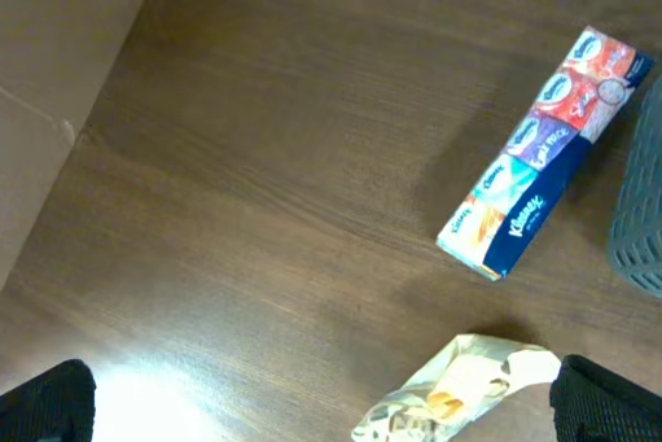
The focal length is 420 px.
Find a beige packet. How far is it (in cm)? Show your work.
Position in the image: (485, 367)
Endpoints: (429, 360), (471, 421)
Size in pixels = √((471 − 429)² + (421 − 360)²) = 74 px
True size ≈ 6.8 cm
Depth = focal length × true size ÷ size in pixels = 420 × 6.8 ÷ 74 = 38.6 cm
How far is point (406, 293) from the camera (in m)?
0.455
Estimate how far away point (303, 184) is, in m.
0.501
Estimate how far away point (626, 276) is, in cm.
38.7
